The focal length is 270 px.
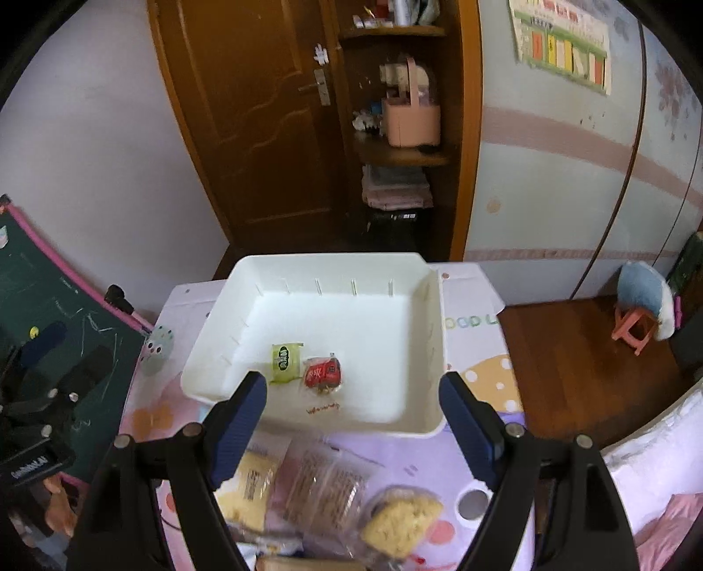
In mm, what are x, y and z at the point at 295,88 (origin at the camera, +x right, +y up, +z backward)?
(-268, 1009, -950)

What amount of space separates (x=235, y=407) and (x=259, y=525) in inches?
10.58

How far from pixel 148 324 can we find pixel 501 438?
862 mm

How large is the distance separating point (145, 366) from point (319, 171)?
1.257 m

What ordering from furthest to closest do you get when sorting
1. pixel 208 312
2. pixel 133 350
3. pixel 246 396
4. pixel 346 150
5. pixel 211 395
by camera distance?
pixel 346 150, pixel 133 350, pixel 208 312, pixel 211 395, pixel 246 396

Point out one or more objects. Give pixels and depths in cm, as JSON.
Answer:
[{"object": "table", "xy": [474, 316], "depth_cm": 39.5}, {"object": "yellow cracker pack", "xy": [402, 525], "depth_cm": 20.2}, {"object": "white tray", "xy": [408, 421], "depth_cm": 30.7}, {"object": "brown cookie pack", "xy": [323, 488], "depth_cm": 23.1}, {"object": "red packet", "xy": [323, 373], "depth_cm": 33.3}, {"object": "green packet", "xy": [285, 362], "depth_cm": 36.8}]

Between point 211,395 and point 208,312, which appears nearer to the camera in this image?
point 211,395

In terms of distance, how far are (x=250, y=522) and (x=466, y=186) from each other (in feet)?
2.958

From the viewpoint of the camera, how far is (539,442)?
0.062m

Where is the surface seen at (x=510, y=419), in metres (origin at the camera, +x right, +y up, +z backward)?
(0.207, -0.153, -0.284)

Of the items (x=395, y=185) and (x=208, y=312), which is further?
(x=395, y=185)

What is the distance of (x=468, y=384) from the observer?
32.8 centimetres

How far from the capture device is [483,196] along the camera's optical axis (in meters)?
0.740

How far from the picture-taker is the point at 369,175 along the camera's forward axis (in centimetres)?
109.7

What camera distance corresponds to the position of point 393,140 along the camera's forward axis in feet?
2.520

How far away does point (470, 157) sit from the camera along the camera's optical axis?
2.058ft

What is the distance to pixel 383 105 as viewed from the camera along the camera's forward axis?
803mm

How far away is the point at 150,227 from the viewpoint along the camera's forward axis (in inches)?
36.92
